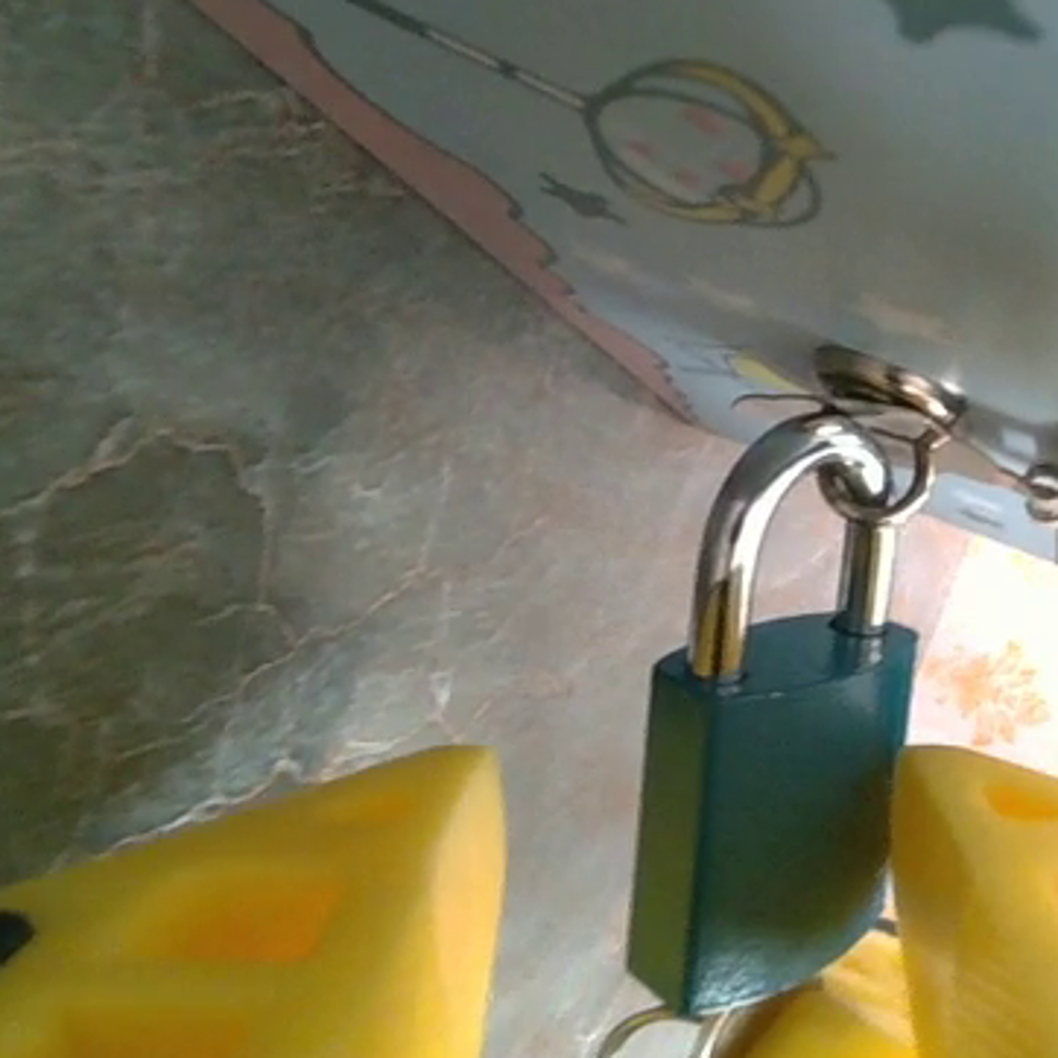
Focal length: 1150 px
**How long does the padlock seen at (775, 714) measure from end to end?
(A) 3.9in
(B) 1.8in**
(B)

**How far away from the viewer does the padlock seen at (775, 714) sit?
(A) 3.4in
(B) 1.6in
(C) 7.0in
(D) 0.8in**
(A)

